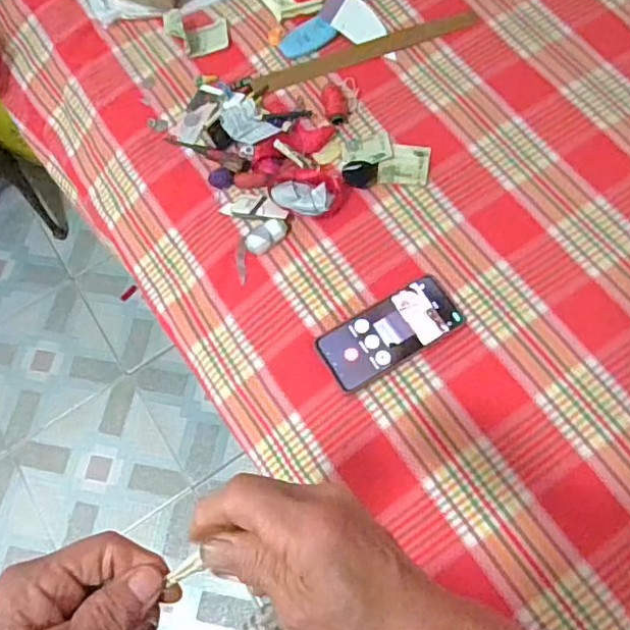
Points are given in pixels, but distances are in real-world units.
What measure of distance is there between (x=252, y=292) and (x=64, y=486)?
2.842 ft

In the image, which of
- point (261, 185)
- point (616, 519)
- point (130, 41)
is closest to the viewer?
point (616, 519)

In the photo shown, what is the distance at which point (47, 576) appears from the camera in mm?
288

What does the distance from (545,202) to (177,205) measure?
18.59 inches

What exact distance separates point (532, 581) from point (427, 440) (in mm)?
167

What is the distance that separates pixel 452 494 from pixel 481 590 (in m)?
0.094

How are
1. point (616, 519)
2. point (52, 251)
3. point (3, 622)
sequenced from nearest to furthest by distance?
point (3, 622) → point (616, 519) → point (52, 251)

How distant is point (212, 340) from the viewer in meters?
0.756

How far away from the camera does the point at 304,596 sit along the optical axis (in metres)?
0.275

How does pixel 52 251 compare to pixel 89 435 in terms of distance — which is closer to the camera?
pixel 89 435

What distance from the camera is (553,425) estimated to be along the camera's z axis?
650mm

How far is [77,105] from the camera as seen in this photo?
88.8 centimetres

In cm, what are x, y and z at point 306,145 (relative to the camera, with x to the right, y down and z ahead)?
(-1.1, -22.4, 79.9)

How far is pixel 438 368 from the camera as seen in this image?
0.689 meters

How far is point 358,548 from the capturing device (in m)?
0.276

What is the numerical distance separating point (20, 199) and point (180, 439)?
2.592ft

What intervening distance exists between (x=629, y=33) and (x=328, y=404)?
68.7 cm

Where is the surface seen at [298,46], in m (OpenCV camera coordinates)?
(-0.024, -0.381, 0.857)

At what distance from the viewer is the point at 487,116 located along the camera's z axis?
808 mm

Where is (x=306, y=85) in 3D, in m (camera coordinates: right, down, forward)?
(-0.012, -0.321, 0.845)

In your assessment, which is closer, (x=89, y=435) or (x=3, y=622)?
(x=3, y=622)

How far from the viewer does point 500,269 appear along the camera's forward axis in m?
0.726

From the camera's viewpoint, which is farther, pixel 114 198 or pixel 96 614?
pixel 114 198
